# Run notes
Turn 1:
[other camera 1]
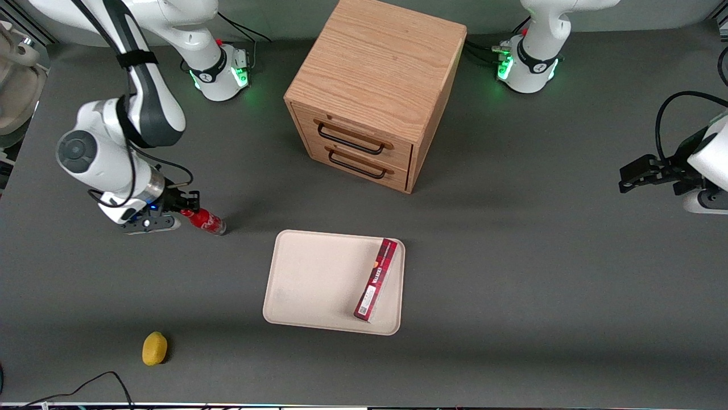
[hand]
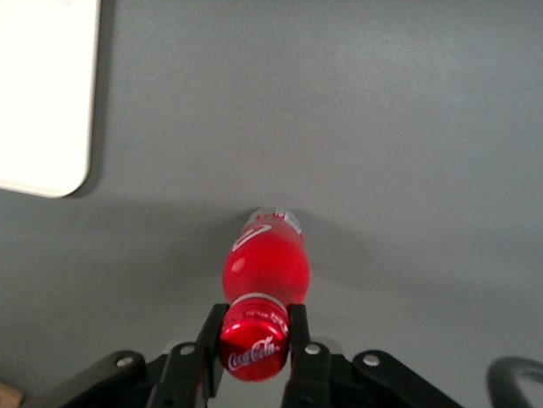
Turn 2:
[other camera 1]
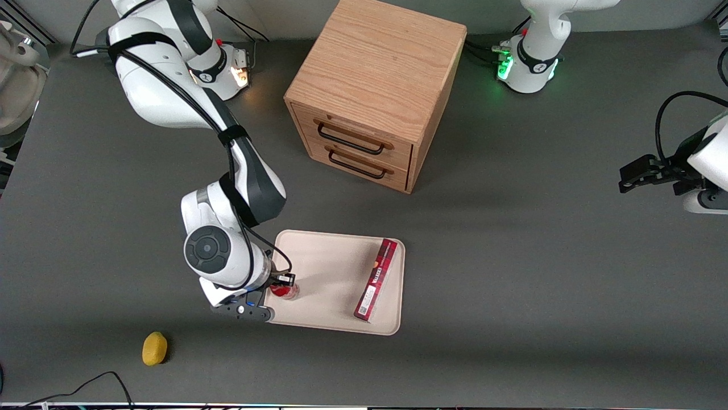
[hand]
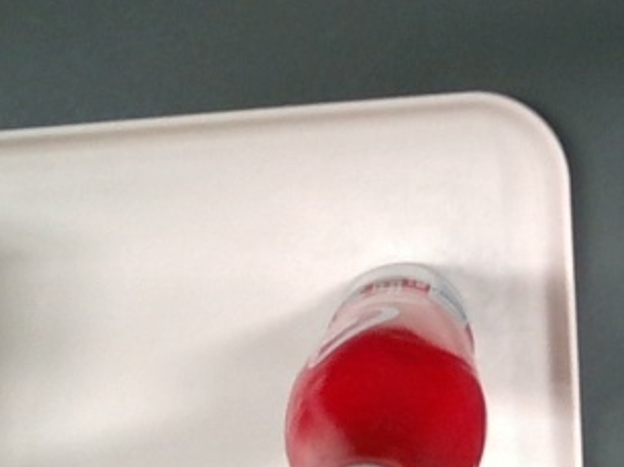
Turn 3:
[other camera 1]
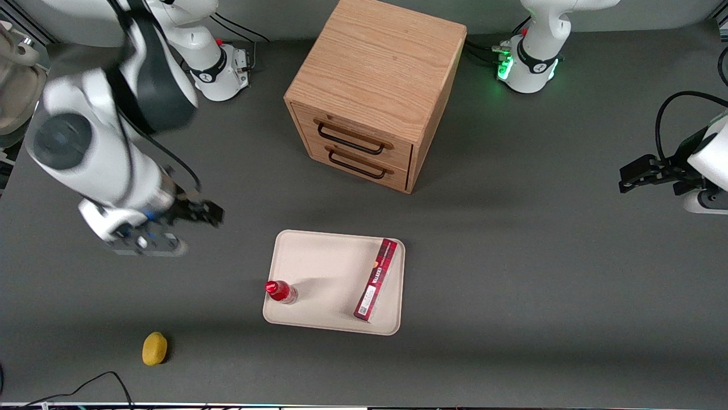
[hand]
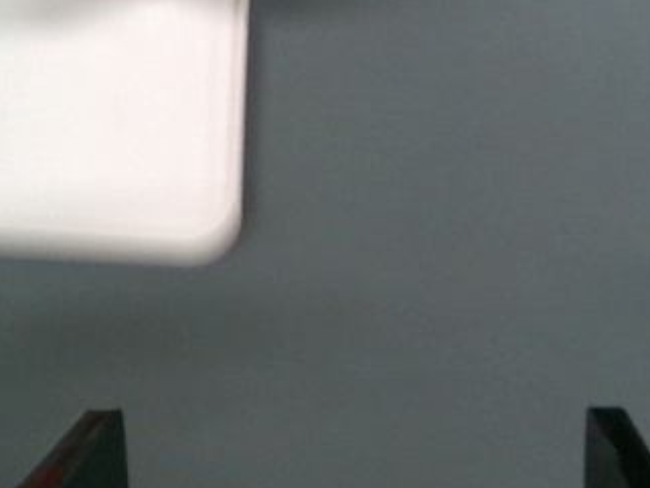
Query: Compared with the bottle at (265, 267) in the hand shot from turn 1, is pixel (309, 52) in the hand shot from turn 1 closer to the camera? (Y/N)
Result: N
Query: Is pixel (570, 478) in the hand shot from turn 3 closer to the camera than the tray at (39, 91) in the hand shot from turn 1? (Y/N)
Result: N
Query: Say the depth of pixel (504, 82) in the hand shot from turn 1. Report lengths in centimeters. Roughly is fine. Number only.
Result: 29
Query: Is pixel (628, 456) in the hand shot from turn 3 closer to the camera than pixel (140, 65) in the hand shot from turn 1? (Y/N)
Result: Y
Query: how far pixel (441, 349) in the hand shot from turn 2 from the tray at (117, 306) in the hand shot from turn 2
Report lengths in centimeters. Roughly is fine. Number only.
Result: 16
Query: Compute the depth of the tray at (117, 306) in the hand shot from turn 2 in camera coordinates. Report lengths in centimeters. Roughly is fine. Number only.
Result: 32
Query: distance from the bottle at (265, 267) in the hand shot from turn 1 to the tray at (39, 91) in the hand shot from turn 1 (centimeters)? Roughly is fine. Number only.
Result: 28
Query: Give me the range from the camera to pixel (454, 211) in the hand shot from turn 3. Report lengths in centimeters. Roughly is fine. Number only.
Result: 50
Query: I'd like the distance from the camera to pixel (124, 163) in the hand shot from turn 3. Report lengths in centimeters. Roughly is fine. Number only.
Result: 49
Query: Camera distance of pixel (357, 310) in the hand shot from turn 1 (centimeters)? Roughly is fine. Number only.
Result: 33
